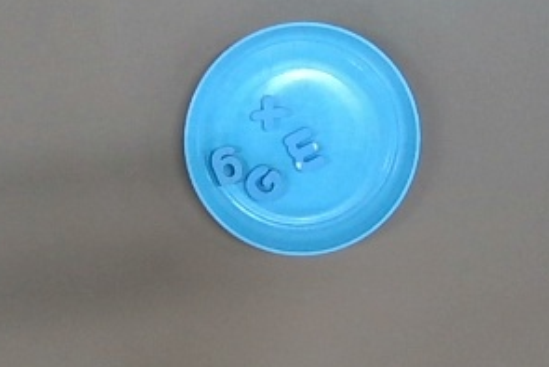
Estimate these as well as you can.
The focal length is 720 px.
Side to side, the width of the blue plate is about 197 millimetres.
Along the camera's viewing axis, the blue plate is 619 millimetres out.
